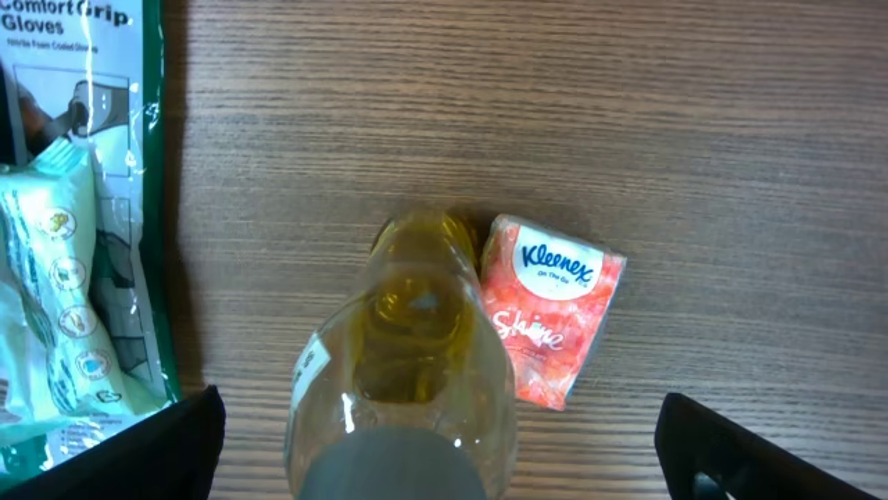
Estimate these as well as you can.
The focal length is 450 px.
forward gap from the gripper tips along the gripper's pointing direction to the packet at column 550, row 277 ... 3.4in
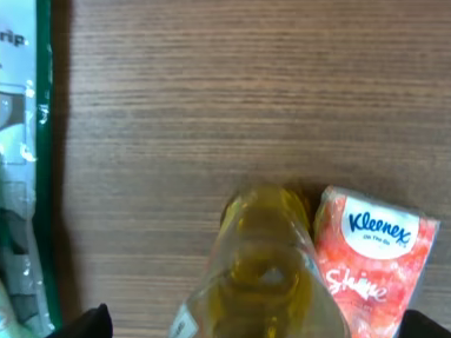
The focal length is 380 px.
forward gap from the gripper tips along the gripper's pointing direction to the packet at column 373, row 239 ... 3.1in
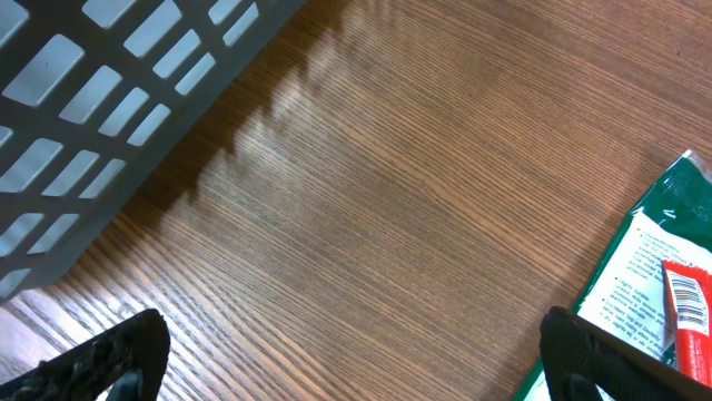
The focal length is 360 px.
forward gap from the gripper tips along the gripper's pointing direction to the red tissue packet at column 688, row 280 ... 3.5in
